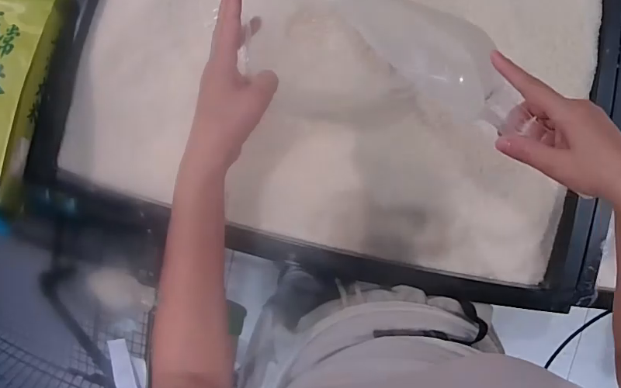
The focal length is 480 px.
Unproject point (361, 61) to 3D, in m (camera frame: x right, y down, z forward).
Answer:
(0.062, -0.166, 0.583)

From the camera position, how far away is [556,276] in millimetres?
625

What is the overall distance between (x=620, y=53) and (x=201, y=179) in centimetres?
61.0

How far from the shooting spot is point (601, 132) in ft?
1.06

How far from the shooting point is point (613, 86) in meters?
0.58

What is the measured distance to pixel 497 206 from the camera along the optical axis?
2.088ft

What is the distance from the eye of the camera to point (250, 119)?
39.4 cm

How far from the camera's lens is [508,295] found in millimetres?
596

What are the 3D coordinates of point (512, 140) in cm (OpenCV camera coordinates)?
(16.7, -4.3, 37.0)

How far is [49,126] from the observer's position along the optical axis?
618mm

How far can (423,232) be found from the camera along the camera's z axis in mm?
639

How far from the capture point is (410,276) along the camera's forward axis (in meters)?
0.60

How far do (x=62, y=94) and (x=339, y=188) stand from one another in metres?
0.43

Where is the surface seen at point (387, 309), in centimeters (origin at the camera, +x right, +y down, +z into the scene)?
(8.0, 12.6, 50.6)

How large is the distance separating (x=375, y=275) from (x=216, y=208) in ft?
0.86
